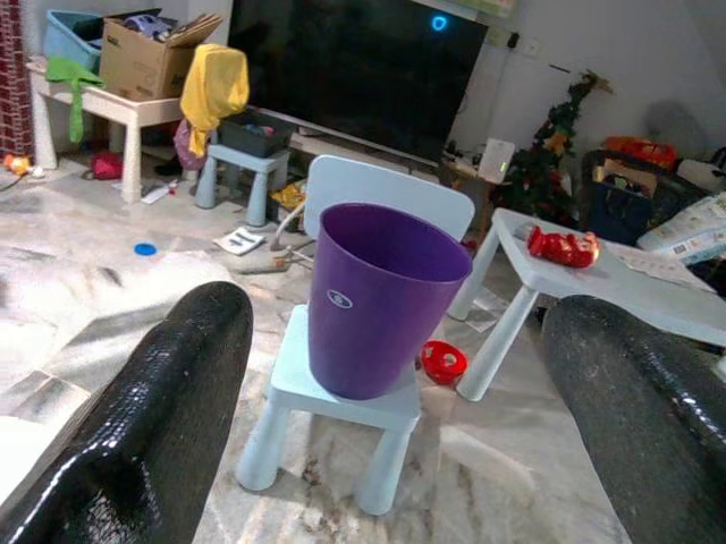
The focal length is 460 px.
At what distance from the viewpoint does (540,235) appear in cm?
130.0

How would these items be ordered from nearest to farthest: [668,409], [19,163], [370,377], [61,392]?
1. [668,409]
2. [370,377]
3. [61,392]
4. [19,163]

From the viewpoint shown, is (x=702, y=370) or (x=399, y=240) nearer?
(x=702, y=370)

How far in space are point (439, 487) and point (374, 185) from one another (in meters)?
0.73

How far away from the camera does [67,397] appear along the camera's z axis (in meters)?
1.04

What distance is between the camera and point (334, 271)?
2.454 feet

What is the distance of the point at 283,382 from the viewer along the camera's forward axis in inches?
33.93

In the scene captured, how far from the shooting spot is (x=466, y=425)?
51.21 inches

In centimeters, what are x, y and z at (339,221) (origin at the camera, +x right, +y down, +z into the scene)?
(-4.6, -9.4, 86.7)

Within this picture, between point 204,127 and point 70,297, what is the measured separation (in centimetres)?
84.7

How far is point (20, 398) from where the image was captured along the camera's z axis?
3.321ft

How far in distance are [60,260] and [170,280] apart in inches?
13.23

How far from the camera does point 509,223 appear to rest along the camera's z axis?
1519mm

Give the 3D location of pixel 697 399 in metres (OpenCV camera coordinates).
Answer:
(0.046, 0.018, 0.063)

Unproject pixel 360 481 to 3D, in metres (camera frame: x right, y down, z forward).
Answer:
(-0.010, 0.480, 1.051)

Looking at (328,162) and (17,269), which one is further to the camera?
(17,269)

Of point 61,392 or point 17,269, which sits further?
point 17,269

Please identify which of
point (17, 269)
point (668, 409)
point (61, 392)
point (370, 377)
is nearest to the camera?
point (668, 409)

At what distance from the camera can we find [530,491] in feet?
3.81

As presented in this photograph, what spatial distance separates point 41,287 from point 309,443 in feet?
2.99

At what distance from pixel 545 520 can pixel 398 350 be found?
67.1cm

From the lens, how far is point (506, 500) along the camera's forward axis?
3.667ft
